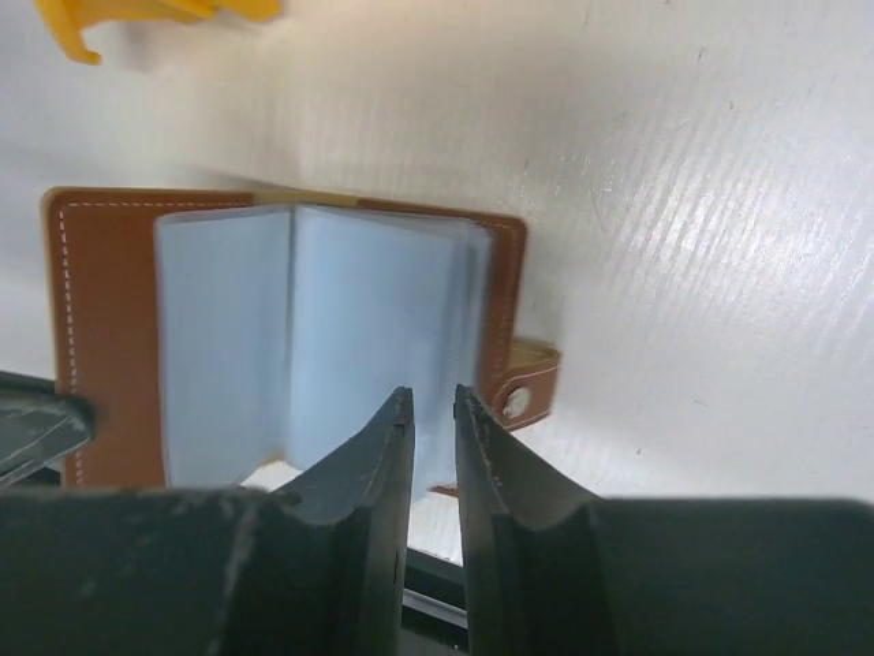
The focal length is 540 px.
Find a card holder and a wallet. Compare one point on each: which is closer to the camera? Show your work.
Card holder: pixel (99, 228), depth ≈ 13.8 cm
Wallet: pixel (183, 313), depth ≈ 16.0 cm
Depths: 13.8 < 16.0
Closer to the camera: card holder
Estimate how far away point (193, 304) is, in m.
0.162
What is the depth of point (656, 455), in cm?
19.9
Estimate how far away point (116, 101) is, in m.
0.208
